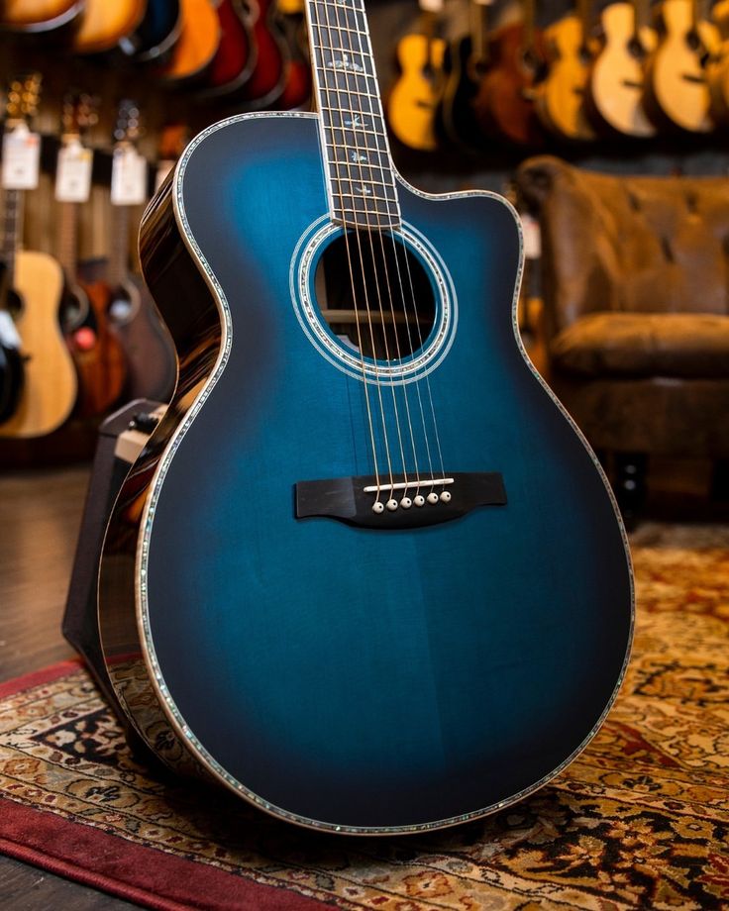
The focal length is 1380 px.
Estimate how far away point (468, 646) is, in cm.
181.1
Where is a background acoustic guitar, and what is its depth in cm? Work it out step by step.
Position in the image: (87, 294)
Opposite edges: (69, 95), (96, 413)
Size in pixels = √((96 − 69)² + (413 − 95)²) = 319 px
Physical size ≈ 95.8 cm
Depth = focal length × physical size / size in pixels = 1380 × 95.8 / 319 = 414.4 cm
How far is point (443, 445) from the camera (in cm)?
187.7
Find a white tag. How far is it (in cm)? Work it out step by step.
Position in the image: (73, 173)
Opposite edges: (71, 201), (76, 140)
Size in pixels = √((76 − 71)² + (201 − 140)²) = 61 px
Physical size ≈ 17.9 cm
Depth = focal length × physical size / size in pixels = 1380 × 17.9 / 61 = 405.0 cm
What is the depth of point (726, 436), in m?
3.037
